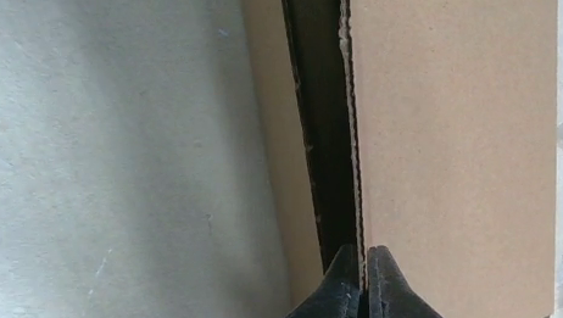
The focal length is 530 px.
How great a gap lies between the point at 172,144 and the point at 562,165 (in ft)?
0.66

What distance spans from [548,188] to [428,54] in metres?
0.08

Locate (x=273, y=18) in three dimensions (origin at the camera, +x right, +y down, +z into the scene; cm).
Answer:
(-0.2, -4.2, 16.7)

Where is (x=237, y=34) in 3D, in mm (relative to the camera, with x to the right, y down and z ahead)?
(-14, -42, 189)

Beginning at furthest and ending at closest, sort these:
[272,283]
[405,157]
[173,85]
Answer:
[272,283] → [173,85] → [405,157]

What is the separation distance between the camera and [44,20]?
0.551 feet

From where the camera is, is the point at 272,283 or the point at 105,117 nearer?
the point at 105,117

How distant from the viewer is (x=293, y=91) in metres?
0.16

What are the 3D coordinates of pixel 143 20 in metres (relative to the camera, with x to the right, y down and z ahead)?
(-0.042, -0.043, 0.178)

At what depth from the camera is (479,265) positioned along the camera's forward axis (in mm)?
183

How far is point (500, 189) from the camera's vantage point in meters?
0.18

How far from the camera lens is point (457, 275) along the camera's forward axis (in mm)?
179

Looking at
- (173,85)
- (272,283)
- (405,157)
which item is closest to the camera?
(405,157)

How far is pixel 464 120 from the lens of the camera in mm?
173

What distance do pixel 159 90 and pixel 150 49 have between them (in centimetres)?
1.3

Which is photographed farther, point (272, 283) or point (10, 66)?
point (272, 283)

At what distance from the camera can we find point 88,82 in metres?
0.17

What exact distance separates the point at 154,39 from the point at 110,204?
0.06m

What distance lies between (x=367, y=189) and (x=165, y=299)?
0.09 meters

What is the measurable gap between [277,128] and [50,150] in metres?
0.07

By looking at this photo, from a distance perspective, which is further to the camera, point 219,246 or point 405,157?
point 219,246

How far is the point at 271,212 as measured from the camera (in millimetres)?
204

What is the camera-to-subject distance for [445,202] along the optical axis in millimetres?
172
